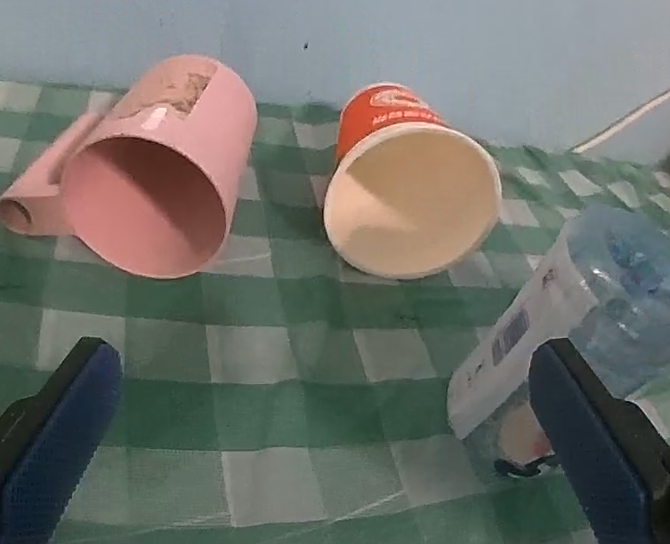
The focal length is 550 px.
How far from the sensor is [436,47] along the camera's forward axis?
38.1cm

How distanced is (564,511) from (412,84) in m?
0.319

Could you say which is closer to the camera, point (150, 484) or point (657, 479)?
point (657, 479)

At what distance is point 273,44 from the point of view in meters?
0.348

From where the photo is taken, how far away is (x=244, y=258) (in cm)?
26.7

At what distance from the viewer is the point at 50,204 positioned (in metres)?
0.214

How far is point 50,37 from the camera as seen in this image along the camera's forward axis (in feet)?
0.978

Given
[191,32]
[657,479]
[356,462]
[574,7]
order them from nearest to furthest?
1. [657,479]
2. [356,462]
3. [191,32]
4. [574,7]

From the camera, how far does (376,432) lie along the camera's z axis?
222 mm

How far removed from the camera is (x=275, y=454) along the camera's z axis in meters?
0.200

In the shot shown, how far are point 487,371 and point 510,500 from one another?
0.203ft

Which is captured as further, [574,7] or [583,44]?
[583,44]

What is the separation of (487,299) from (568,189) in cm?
19.6

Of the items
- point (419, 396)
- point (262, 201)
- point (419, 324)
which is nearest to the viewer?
point (419, 396)

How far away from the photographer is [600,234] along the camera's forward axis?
181mm

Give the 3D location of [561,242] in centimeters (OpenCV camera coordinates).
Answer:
(7.9, -0.9, 18.0)

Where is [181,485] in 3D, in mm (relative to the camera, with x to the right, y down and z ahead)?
(-53, 78, 179)

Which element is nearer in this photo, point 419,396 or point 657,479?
point 657,479

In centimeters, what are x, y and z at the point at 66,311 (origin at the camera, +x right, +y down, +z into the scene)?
(-11.2, 2.0, 21.0)

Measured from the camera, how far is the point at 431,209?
302 mm

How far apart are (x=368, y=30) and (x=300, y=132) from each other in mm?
88

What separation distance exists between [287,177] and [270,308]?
10.5 cm
